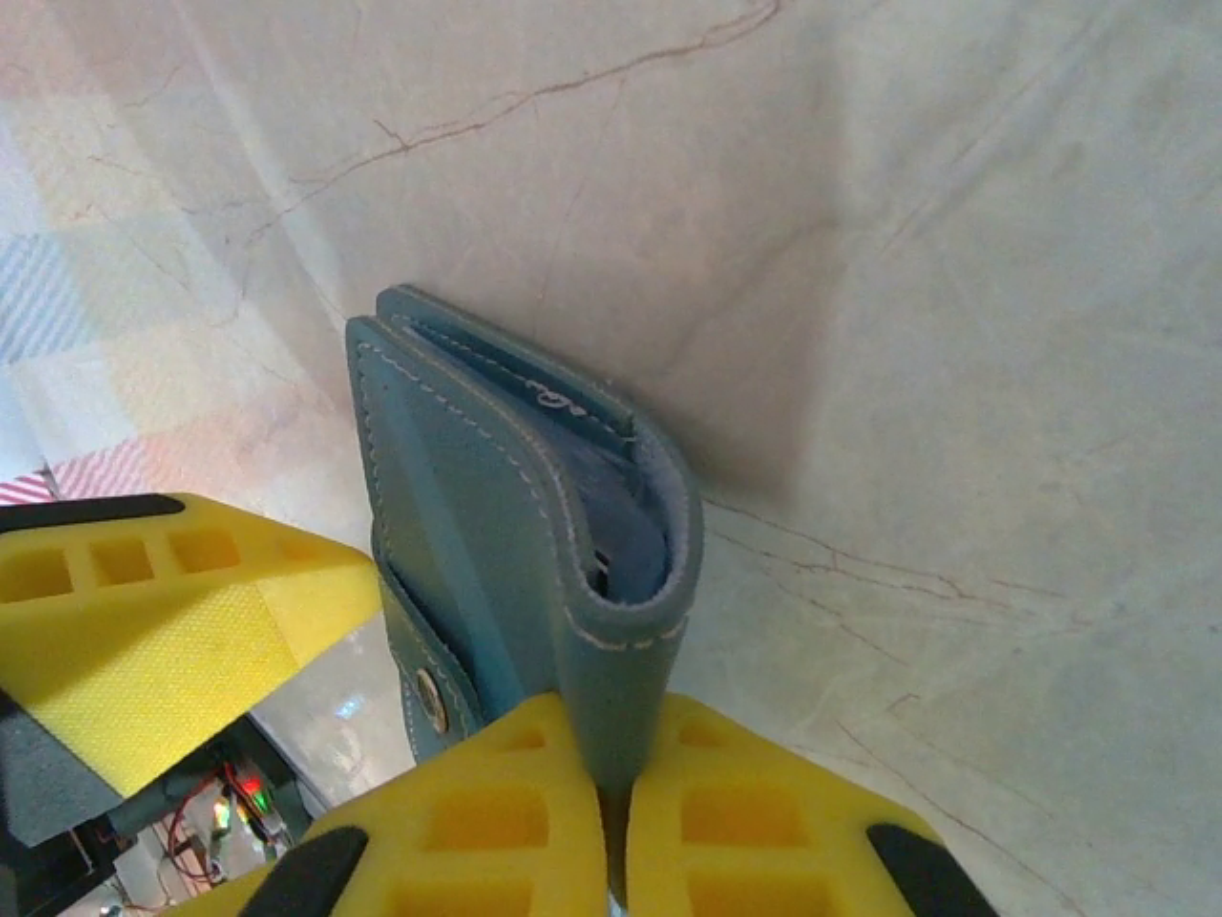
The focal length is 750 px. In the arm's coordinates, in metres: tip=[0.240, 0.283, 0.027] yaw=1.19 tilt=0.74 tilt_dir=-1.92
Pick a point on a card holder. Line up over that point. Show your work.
Card holder: pixel (537, 511)
Going straight down, the gripper lands at: (699, 669)
Offset right in the picture: about -0.006 m
Offset up in the picture: about 0.033 m
Picture right, in the arm's axes = (cos(yaw), sin(yaw)) = (cos(1.19), sin(1.19)) = (0.372, 0.928)
Picture up, in the arm's axes = (-sin(yaw), cos(yaw)) = (-0.928, 0.372)
Move = offset right * picture right + offset up * picture up = -0.006 * (0.372, 0.928) + 0.033 * (-0.928, 0.372) = (-0.033, 0.007) m
New position = tip + move = (0.240, 0.283) + (-0.033, 0.007) = (0.207, 0.290) m
Distance to move = sqrt((-0.033)^2 + 0.007^2) = 0.034 m
Lined up before moving (within 0.02 m)? 0.034 >= 0.02, so no
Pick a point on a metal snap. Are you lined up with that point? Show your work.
Metal snap: pixel (426, 688)
Going straight down, the gripper lands at: (699, 669)
Offset right in the picture: about -0.041 m
Offset up in the picture: about -0.016 m
Picture right, in the arm's axes = (cos(yaw), sin(yaw)) = (cos(1.19), sin(1.19)) = (0.372, 0.928)
Picture up, in the arm's axes = (-sin(yaw), cos(yaw)) = (-0.928, 0.372)
Move = offset right * picture right + offset up * picture up = -0.041 * (0.372, 0.928) + (-0.016) * (-0.928, 0.372) = (0.000, -0.044) m
New position = tip + move = (0.240, 0.283) + (0.000, -0.044) = (0.240, 0.239) m
Distance to move = sqrt(0.000^2 + (-0.044)^2) = 0.044 m
Lined up (within 0.02 m)? 0.044 >= 0.02, so no
